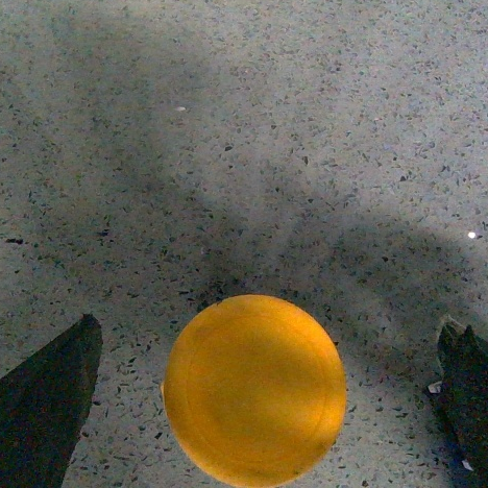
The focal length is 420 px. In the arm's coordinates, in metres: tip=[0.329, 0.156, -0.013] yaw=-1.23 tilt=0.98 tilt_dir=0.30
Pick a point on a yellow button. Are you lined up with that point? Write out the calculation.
Yellow button: at (255, 388)
Spot straight below the gripper: (265, 331)
Error right in the picture ≈ -0.005 m
Error up in the picture ≈ -0.015 m
Picture right, in the arm's axes = (cos(yaw), sin(yaw)) = (cos(-1.23), sin(-1.23)) = (0.334, -0.942)
Picture up, in the arm's axes = (-sin(yaw), cos(yaw)) = (0.942, 0.334)
Move = error right × picture right + error up × picture up = -0.005 × (0.334, -0.942) + (-0.015) × (0.942, 0.334) = (-0.016, 0.000) m
Target = tip + move = (0.329, 0.156) + (-0.016, 0.000) = (0.313, 0.156) m
Length of the move = √((-0.016)² + 0.000²) = 0.016 m
Lined up (within 0.02 m)? 0.016 < 0.02, so yes
